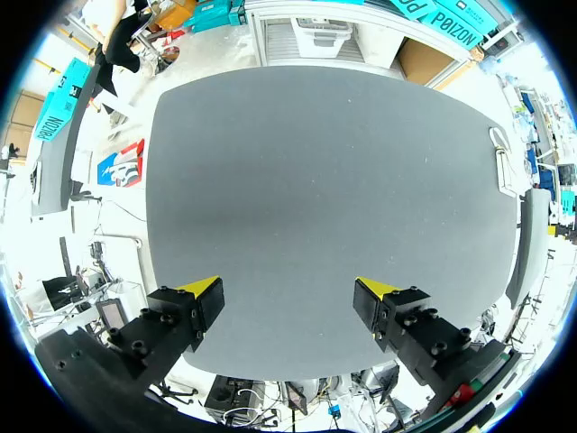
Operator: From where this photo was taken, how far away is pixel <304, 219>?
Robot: 31.3 cm
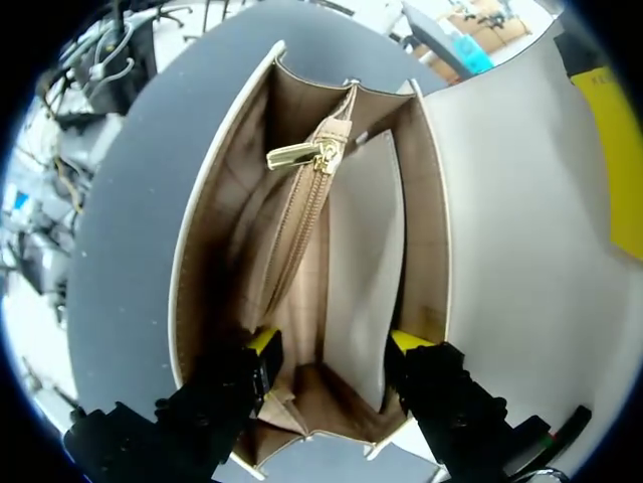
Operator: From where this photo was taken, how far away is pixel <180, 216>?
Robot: 14.4 cm
